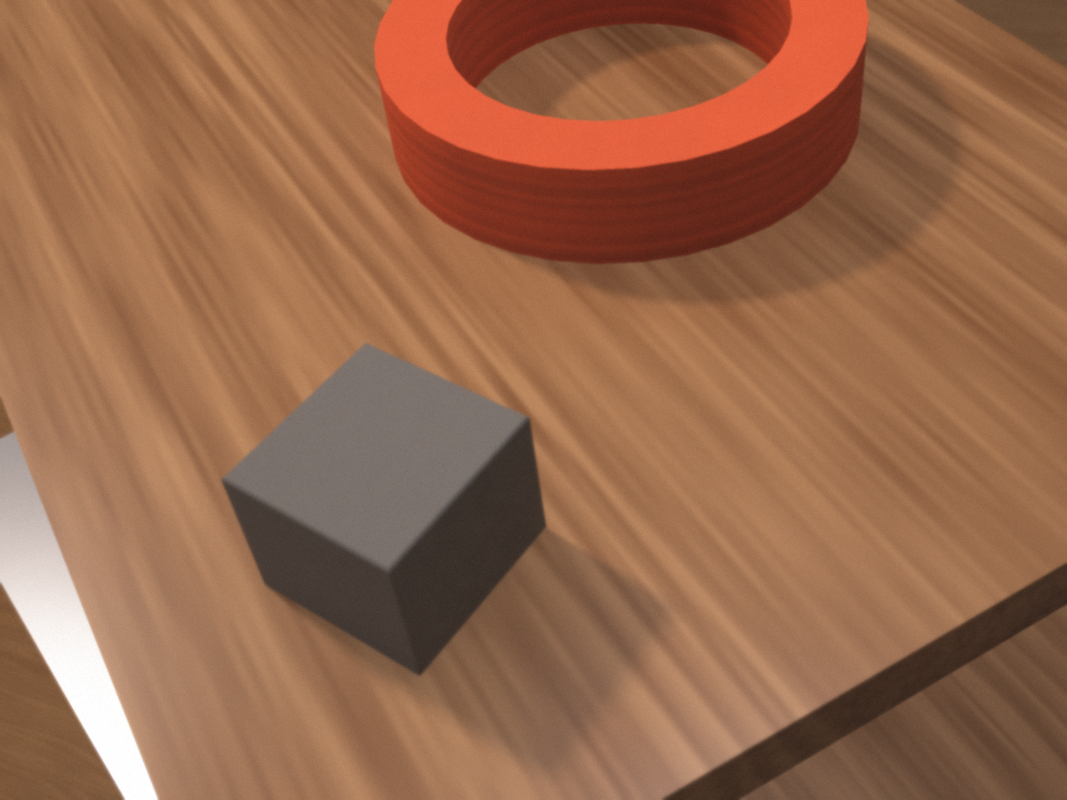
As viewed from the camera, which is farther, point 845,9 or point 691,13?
point 691,13

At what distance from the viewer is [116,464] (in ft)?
0.830

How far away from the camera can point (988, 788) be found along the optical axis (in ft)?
1.086

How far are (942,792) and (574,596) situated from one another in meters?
0.158

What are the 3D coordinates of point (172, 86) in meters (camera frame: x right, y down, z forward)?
(-0.091, -0.079, 0.342)

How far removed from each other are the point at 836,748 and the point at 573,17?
0.196 m

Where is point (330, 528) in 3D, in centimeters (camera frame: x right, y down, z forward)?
(-3.0, 1.9, 20.0)

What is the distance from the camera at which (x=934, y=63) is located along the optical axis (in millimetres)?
315

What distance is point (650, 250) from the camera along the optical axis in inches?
10.83

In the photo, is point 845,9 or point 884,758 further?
point 884,758

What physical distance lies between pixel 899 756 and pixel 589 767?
166mm

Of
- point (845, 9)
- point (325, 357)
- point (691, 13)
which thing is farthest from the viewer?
point (691, 13)

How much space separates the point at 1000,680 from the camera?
0.351 metres

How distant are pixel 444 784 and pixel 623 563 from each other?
0.048 meters

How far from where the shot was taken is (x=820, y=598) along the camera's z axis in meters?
0.216

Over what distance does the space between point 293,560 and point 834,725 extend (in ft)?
0.291

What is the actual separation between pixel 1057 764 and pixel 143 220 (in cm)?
25.5

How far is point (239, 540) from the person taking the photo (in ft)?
0.778

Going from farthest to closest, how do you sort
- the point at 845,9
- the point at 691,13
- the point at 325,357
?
the point at 691,13 → the point at 845,9 → the point at 325,357

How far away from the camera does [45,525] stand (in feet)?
2.028

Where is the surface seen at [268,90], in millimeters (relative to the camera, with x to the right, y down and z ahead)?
(-66, -77, 336)

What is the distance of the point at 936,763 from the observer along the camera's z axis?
0.337 metres

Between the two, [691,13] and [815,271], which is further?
[691,13]
